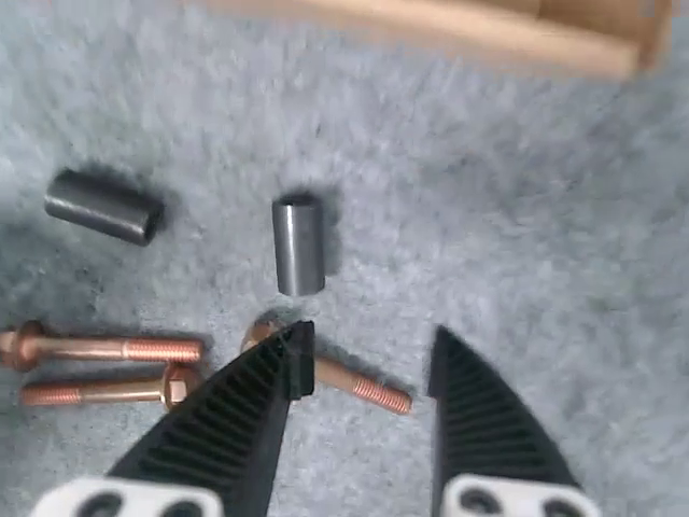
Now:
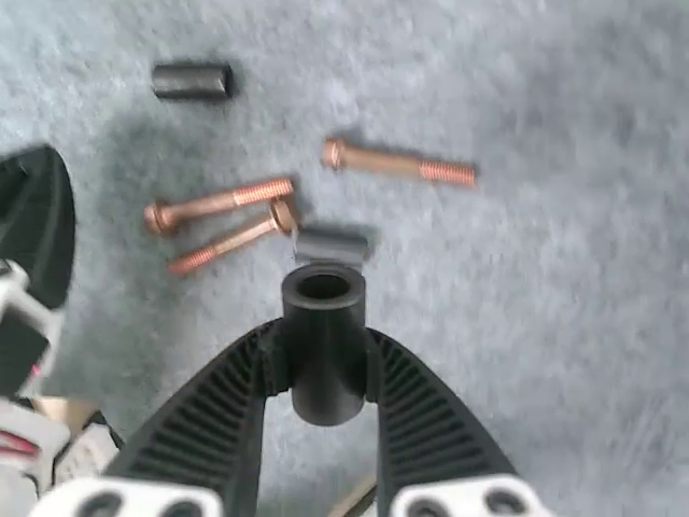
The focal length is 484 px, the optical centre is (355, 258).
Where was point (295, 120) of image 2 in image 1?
[228, 281]
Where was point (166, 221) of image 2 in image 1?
[25, 353]
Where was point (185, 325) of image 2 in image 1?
[30, 448]
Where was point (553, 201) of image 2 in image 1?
hidden
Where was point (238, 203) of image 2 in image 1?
[126, 354]
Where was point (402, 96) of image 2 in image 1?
[360, 297]
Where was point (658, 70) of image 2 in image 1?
[629, 360]
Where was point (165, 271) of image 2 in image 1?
[17, 388]
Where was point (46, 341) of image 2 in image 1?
out of view
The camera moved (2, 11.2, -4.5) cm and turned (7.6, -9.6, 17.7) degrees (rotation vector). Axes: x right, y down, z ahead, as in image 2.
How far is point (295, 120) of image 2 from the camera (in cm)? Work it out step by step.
In image 1: (228, 281)
Lens distortion: small
Corrected for the turn = (228, 281) rotated by (-7.6, 9.6, -17.7) degrees = (332, 369)
Shift in y = 369 - 120 = 249 px
Pixels from centre = 369 - 258 = 111 px
Depth = (focal length × move down - pixels from centre × move ahead) / shift = (484 × 11.2 - 111 × (-4.5)) / 249 = (5420.8 - (-499.5)) / 249 = 5920.3 / 249 = 23.8 cm
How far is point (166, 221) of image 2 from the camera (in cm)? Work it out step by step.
In image 1: (25, 353)
Lens distortion: small
Corrected for the turn = (25, 353) rotated by (-7.6, 9.6, -17.7) degrees = (170, 491)
Shift in y = 491 - 221 = 270 px
Pixels from centre = 491 - 258 = 233 px
Depth = (focal length × move down - pixels from centre × move ahead) / shift = (484 × 11.2 - 233 × (-4.5)) / 270 = (5420.8 - (-1048.5)) / 270 = 6469.3 / 270 = 24.0 cm
